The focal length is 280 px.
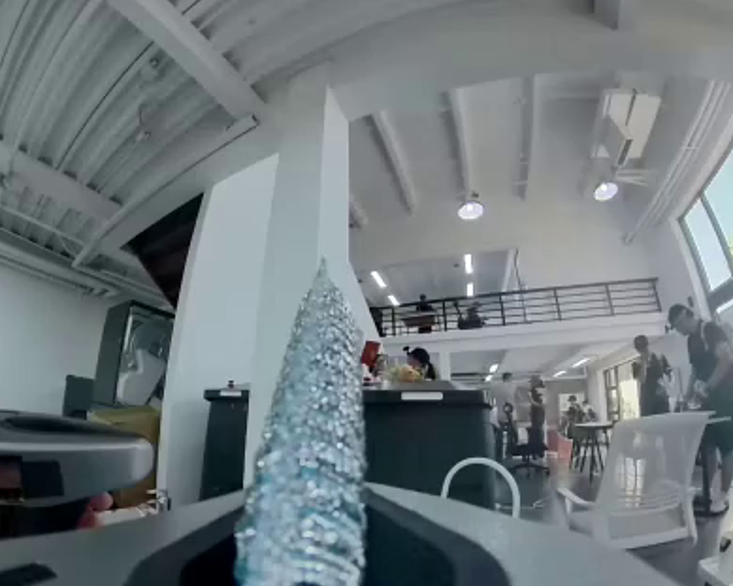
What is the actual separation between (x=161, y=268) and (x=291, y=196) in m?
2.55

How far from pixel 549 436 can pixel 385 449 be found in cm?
544.0

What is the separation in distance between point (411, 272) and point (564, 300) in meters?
3.44

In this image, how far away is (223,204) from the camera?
1786 mm

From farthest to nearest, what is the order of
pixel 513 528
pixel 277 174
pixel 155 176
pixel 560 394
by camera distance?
pixel 560 394
pixel 155 176
pixel 277 174
pixel 513 528

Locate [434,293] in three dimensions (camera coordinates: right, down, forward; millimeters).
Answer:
(1727, -19, 7291)

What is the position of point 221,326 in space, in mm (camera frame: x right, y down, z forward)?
(-877, 188, 1566)

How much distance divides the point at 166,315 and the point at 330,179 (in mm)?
2008

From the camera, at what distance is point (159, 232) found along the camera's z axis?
7.238 feet

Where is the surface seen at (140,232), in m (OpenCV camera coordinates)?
(-2.036, -0.639, 2.131)

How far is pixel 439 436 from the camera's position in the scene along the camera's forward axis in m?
0.85

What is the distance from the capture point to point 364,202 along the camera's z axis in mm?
6319

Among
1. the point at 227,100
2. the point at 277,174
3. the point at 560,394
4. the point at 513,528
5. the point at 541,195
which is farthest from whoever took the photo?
the point at 541,195

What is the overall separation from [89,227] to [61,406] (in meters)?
2.31

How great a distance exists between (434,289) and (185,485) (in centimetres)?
679.3

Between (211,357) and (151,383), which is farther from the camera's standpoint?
(151,383)

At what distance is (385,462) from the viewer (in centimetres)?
83.3

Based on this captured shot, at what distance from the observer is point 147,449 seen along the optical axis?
0.12m

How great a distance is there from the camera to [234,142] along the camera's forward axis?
1.50m

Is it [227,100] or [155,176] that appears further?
[155,176]

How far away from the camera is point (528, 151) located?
4.92 metres

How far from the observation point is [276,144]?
5.107 feet

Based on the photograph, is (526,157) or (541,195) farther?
(541,195)
